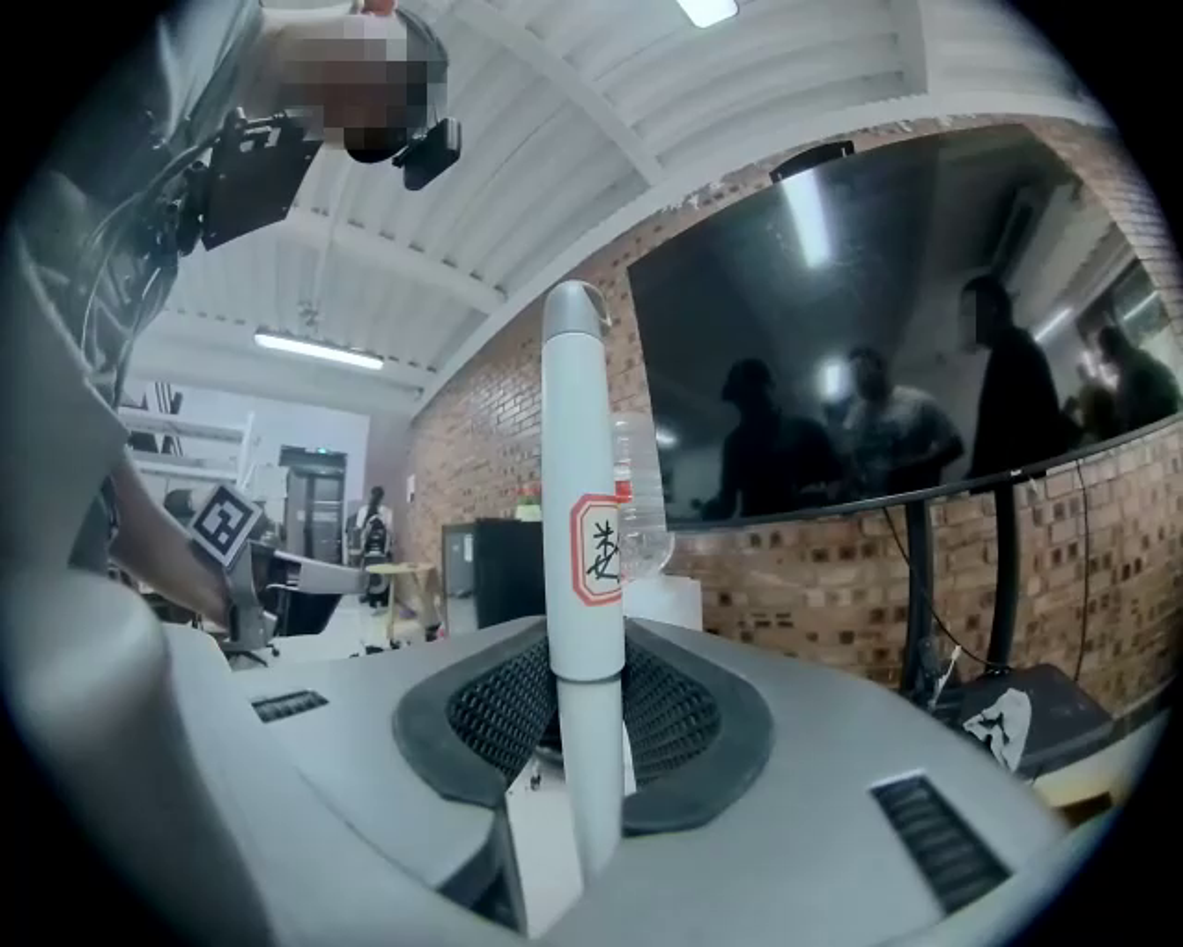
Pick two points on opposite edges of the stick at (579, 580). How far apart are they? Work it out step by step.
Real size ≈ 2.2 cm
Edges: (546, 581), (620, 579)
Size in pixels = √((620 − 546)² + (581 − 579)²) = 74 px
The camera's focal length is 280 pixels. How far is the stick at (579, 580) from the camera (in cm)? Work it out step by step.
Distance = focal length × real size / size in pixels = 280 × 2.2 / 74 = 8.3 cm
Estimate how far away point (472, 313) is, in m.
2.356
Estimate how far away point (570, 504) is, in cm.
8.1
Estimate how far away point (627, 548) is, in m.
0.675
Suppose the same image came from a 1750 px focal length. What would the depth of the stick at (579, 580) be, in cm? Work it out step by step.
Distance = focal length × real size / size in pixels = 1750 × 2.2 / 74 = 52.0 cm
